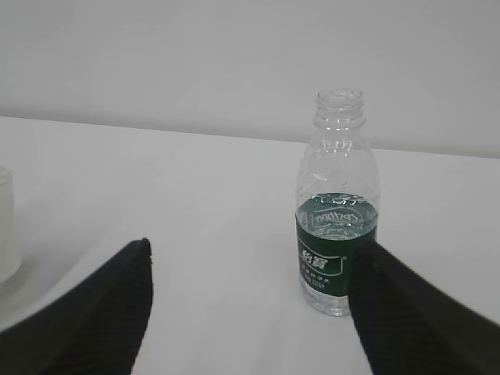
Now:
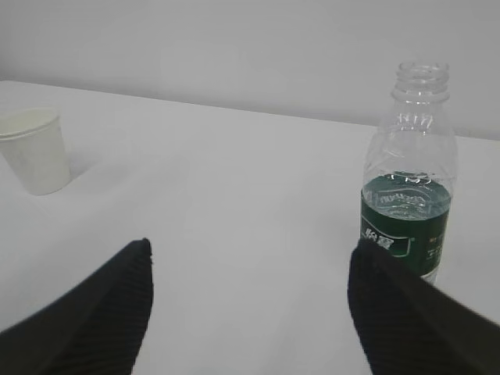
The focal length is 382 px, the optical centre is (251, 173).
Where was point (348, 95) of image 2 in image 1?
[286, 115]
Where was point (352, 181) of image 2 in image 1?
[293, 200]
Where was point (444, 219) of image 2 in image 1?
[372, 236]
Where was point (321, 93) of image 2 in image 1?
[260, 113]
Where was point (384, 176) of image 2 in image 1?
[314, 199]
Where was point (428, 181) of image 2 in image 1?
[353, 202]
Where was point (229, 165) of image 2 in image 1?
[171, 190]
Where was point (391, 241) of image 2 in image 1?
[325, 260]
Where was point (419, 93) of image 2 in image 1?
[338, 120]
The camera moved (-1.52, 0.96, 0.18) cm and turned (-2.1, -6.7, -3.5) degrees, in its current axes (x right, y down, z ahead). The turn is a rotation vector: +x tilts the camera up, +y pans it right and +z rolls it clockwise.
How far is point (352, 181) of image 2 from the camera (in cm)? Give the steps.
In image 1: (293, 200)
Lens distortion: small
With the camera's turn undone = (293, 200) rotated by (2.1, 6.7, 3.5) degrees = (338, 190)
Parallax in x = 338 - 352 = -14 px
Pixels from centre = 338 - 251 = 87 px
Depth = (focal length * move right - pixels from centre * move ahead) / parallax = (382 * (-1.52) - 87 * 0.18) / (-14) = (-580.64 - 15.66) / (-14) = -596.3 / (-14) = 42.6 cm
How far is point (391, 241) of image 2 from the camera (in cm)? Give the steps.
In image 1: (325, 260)
Lens distortion: small
With the camera's turn undone = (325, 260) rotated by (2.1, 6.7, 3.5) degrees = (367, 254)
Parallax in x = 367 - 391 = -24 px
Pixels from centre = 367 - 251 = 116 px
Depth = (focal length * move right - pixels from centre * move ahead) / parallax = (382 * (-1.52) - 116 * 0.18) / (-24) = (-580.64 - 20.88) / (-24) = -601.52 / (-24) = 25.1 cm
